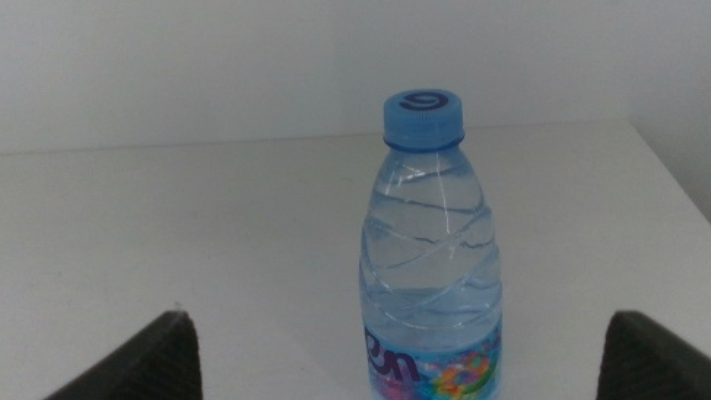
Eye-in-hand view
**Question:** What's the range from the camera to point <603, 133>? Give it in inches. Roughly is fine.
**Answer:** 24 inches.

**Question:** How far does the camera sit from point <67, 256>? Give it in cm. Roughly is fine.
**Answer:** 49 centimeters.

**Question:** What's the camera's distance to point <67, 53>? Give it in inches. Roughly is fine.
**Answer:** 25 inches.

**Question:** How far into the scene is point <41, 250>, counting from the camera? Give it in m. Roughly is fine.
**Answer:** 0.50 meters.

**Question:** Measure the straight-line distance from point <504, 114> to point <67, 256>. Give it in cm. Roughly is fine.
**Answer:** 40 centimeters.

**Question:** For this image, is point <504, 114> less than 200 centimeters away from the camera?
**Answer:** Yes.

